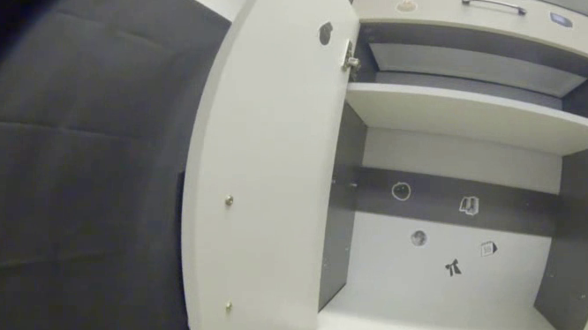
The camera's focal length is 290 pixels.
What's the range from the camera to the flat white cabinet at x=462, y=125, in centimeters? 50.0cm
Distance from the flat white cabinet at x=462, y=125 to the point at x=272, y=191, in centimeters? 43.6cm
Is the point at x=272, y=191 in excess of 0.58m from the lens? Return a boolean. false
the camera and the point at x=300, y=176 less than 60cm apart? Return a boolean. true
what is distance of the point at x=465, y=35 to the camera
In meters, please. 0.402m
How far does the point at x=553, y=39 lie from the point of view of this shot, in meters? 0.288m
